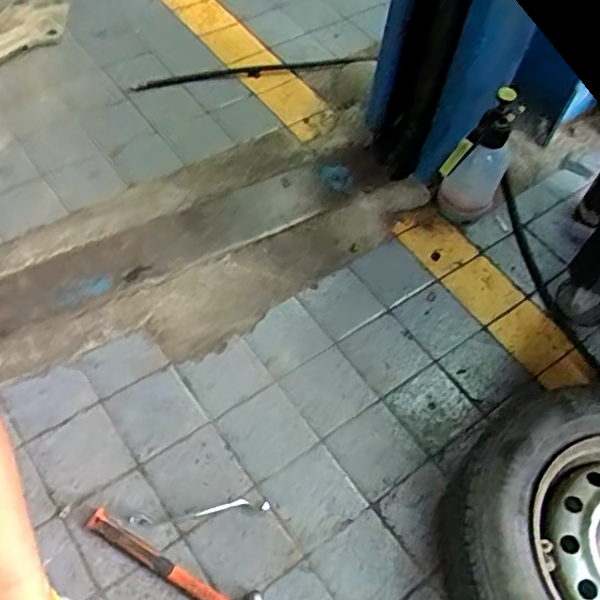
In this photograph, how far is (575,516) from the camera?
1.013 meters

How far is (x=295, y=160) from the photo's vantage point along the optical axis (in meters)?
1.606

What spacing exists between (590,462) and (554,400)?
12.0cm

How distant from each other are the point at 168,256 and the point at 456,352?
66.7 cm

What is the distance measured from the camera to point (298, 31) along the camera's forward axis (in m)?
2.233

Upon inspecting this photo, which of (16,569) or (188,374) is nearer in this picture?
(16,569)

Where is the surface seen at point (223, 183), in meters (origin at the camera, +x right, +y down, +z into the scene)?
(-0.201, -0.308, 1.636)

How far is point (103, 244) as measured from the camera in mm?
1371

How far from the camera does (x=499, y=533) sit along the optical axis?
1.000m

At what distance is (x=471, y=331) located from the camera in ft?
4.460

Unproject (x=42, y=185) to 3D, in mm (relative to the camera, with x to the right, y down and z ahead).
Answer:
(-622, -277, 1498)

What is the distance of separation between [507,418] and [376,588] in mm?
384

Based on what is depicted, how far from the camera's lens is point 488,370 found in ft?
4.314

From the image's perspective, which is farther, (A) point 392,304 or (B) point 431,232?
(B) point 431,232

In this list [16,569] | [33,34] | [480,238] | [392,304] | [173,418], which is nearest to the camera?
[16,569]

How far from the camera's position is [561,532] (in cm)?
99.6

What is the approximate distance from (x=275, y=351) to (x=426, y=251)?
44.3 cm

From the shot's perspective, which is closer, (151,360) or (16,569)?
(16,569)

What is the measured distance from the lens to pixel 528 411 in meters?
1.117

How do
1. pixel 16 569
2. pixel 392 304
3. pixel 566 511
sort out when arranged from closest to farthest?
pixel 16 569 → pixel 566 511 → pixel 392 304

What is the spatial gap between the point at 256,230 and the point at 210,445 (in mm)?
546

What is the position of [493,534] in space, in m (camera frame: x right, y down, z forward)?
(0.313, 0.381, 1.004)

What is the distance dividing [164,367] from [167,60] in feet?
3.216
